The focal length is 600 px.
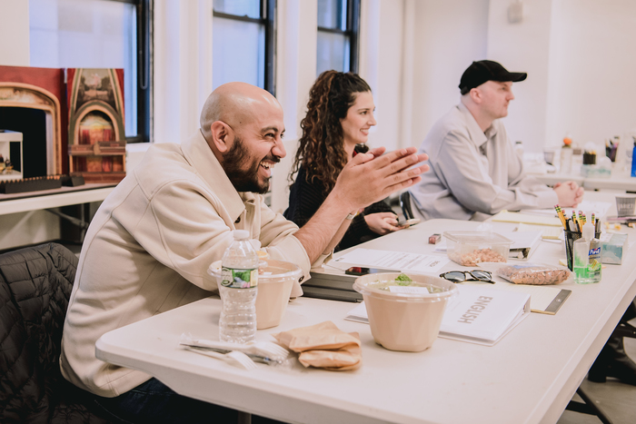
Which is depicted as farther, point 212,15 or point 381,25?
point 381,25

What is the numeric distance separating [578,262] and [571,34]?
5.13 metres

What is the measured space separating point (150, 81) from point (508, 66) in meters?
3.68

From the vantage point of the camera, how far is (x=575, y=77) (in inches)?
237

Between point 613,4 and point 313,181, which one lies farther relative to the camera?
point 613,4

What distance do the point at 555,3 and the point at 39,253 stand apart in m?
5.72

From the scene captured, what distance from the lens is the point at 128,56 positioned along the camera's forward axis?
3.96 metres

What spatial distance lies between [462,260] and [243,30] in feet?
11.9

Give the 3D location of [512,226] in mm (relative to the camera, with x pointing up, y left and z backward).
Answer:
(-60, -802, -2490)

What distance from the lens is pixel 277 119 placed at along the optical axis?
5.34ft

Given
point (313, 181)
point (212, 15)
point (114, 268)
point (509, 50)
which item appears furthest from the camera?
point (509, 50)

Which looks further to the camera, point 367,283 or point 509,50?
point 509,50

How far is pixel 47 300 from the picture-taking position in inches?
56.3

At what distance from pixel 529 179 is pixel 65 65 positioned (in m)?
2.78

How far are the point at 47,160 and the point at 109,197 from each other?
161cm

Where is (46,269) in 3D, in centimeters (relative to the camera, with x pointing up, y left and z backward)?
(-14, 65, -145)

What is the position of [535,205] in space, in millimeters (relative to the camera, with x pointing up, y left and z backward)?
(31, -1067, -2967)

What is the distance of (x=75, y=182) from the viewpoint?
2.87 metres

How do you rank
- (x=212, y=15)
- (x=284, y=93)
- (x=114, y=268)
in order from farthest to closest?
(x=284, y=93), (x=212, y=15), (x=114, y=268)

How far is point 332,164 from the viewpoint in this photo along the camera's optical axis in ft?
8.64

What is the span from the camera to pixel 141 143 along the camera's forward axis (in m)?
4.02

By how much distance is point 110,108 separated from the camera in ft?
9.87

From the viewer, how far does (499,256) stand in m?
1.78
